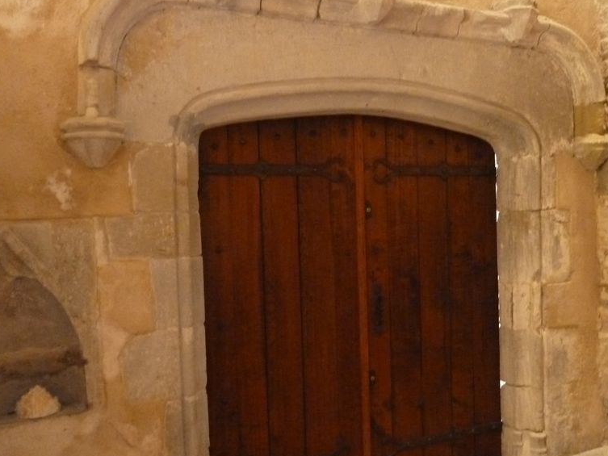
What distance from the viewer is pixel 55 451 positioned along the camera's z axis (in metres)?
2.40

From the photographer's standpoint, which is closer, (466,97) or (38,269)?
(38,269)

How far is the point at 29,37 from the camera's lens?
238cm

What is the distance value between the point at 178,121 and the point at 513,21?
1.60 m

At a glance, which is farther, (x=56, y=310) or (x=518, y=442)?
(x=518, y=442)

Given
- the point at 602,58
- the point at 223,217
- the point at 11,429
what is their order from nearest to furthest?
the point at 11,429
the point at 223,217
the point at 602,58

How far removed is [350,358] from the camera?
309 centimetres

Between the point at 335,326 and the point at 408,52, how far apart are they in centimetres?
125

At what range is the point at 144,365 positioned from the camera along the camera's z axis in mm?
2522

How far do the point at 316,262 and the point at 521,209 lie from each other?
106 centimetres

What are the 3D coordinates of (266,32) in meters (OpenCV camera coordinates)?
(-0.15, -0.77, 2.71)

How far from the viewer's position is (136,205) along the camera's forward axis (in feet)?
8.23

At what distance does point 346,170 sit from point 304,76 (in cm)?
51

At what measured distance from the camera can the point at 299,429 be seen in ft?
9.88

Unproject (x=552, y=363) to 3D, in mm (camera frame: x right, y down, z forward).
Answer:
(1208, 659, 3252)

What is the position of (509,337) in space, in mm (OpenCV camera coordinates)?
(1020, 544, 3328)

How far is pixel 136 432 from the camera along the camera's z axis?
8.25ft

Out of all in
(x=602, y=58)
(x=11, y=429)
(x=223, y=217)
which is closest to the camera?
(x=11, y=429)

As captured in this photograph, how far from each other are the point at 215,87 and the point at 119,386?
1.17 meters

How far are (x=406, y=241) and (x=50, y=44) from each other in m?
1.72

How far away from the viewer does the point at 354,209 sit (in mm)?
3096

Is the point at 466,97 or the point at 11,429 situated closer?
the point at 11,429

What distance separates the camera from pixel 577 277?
130 inches
